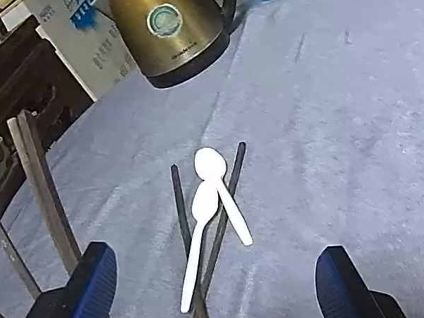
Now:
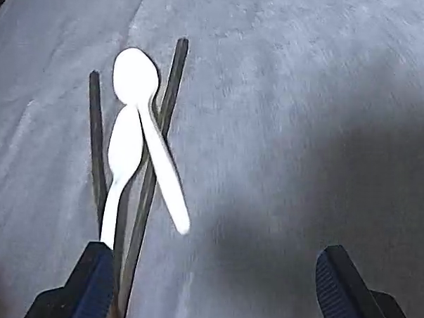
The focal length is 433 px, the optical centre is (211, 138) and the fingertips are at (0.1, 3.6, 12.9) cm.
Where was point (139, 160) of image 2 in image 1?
[215, 210]
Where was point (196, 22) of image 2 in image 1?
[251, 134]
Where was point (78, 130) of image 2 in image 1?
[163, 201]
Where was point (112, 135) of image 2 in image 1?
[194, 198]
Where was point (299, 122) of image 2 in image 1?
[320, 180]
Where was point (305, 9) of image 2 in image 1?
[323, 122]
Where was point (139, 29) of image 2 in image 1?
[209, 139]
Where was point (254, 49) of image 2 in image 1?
[291, 146]
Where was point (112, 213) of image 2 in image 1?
[197, 241]
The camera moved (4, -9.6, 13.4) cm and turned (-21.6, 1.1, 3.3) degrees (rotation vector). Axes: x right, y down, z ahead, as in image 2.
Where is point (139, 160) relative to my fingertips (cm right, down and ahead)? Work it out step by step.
Match in image 1: (215, 210)
Lens distortion: small
With the camera's turn undone = (215, 210) rotated by (21.6, -1.1, -3.3) degrees = (206, 45)
Disparity in y = 45 − 160 = -115 px
Pixels from centre = 45 − 138 = -93 px
Depth = (focal length × move down − pixels from centre × move ahead) ÷ disparity = (433 × (-9.6) − (-93) × 13.4) ÷ (-115) = (-4156.8 − (-1246.2)) ÷ (-115) = -2910.6 ÷ (-115) = 25.3 cm
Right of the camera = (x − centre x) × depth ÷ focal length = (139 − 211) × 25.3 ÷ 433 = -4.2 cm
Down from the camera = (y − centre y) × depth ÷ focal length = (160 − 138) × 25.3 ÷ 433 = 1.3 cm
Offset = (right, down, depth) − fingertips = (-4.2, 1.3, 25.3) − (0.1, 3.6, 12.9) = (-4.3, -2.3, 12.4) cm
Would the fingertips close on that exact spot? no
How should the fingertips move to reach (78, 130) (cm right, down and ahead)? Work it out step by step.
Match in image 1: (163, 201)
Lens distortion: small
With the camera's turn undone = (163, 201) rotated by (21.6, -1.1, -3.3) degrees = (153, 39)
Disparity in y = 39 − 130 = -91 px
Pixels from centre = 39 − 138 = -99 px
Depth = (focal length × move down − pixels from centre × move ahead) ÷ disparity = (433 × (-9.6) − (-99) × 13.4) ÷ (-91) = (-4156.8 − (-1326.6)) ÷ (-91) = -2830.2 ÷ (-91) = 31.1 cm
Right of the camera ≈ -9.9 cm
Down from the camera ≈ -0.6 cm
Offset = (right, down, depth) − fingertips = (-9.9, -0.6, 31.1) − (0.1, 3.6, 12.9) = (-10.0, -4.2, 18.2) cm
Would the fingertips close on that exact spot? no
